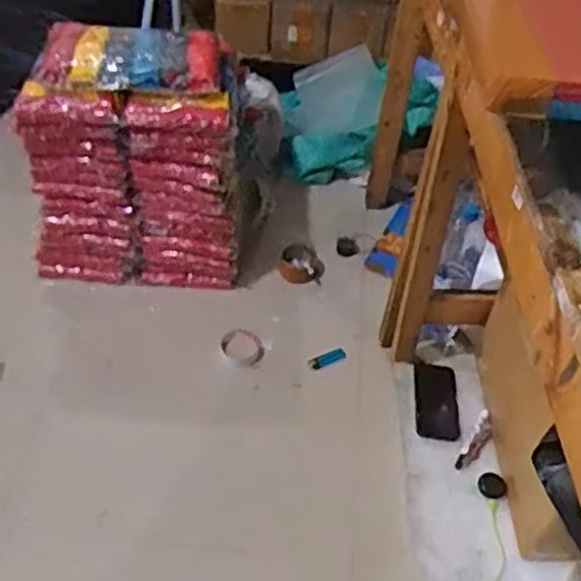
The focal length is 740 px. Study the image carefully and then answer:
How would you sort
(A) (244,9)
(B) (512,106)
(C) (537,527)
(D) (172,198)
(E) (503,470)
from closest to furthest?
(B) (512,106), (C) (537,527), (E) (503,470), (D) (172,198), (A) (244,9)

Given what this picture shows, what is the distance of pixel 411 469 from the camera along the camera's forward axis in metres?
1.296

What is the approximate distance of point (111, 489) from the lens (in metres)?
1.240

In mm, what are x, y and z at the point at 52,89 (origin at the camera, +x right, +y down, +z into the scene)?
(-397, -336, 1262)

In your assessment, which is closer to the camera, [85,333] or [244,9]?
[85,333]

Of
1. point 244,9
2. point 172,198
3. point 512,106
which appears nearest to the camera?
point 512,106

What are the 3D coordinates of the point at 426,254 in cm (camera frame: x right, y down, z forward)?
(23.7, -6.2, 128.2)

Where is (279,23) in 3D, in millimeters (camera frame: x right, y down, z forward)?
(-27, -662, 1870)

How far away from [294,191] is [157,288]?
0.454 m

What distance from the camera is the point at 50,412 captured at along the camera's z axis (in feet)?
4.530

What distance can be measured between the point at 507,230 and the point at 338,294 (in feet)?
2.715

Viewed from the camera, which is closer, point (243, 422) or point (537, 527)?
point (537, 527)

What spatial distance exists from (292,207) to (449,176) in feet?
2.079

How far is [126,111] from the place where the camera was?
1301 millimetres

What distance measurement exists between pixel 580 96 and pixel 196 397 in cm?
99.8

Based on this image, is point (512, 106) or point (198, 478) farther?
point (198, 478)

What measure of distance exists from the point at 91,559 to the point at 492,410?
2.420ft

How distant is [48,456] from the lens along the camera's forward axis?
1.297 meters

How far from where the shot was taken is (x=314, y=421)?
1388 mm

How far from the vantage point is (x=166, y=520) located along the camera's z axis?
3.988ft

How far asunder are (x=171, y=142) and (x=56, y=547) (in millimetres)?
713

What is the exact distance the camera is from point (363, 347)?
150.4 centimetres

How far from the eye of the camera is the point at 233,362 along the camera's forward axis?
57.00 inches
